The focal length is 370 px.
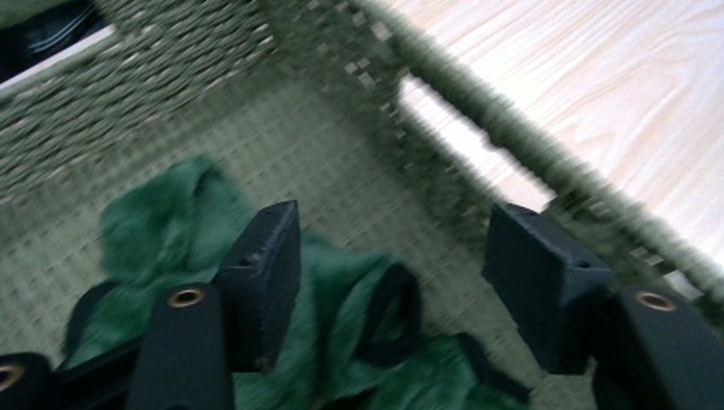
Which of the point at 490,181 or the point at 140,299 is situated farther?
the point at 490,181

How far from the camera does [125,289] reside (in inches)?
6.13

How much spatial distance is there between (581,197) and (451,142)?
14.3 cm

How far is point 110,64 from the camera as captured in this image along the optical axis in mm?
230

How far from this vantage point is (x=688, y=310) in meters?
0.063

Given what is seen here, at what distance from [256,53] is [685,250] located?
0.923ft

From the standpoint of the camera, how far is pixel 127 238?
0.678 ft

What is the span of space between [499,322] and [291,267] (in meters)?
0.155

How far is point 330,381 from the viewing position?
0.164 metres

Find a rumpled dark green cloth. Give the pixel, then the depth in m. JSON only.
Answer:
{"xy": [173, 231], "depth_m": 0.208}

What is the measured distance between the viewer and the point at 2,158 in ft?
0.761

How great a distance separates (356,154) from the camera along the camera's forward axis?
25.4cm

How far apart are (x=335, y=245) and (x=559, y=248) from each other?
16.5cm

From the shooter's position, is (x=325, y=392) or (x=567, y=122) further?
(x=567, y=122)

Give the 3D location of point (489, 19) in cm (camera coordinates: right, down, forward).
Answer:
(10.4, -15.3, 30.3)

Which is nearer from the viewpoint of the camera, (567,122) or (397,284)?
(397,284)

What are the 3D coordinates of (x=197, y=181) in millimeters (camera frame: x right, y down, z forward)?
(-99, -14, 221)

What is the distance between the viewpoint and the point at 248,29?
0.268m
